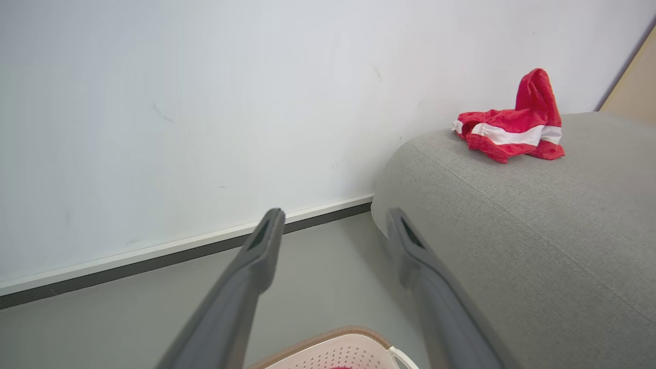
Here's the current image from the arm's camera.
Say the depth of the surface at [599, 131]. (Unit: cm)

Roughly 55.2 centimetres from the viewpoint.

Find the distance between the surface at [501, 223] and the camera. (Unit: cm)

I'd say 37.9 centimetres.

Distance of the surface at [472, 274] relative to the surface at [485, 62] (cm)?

61.5 centimetres or so.

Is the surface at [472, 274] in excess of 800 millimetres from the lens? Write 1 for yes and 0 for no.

0

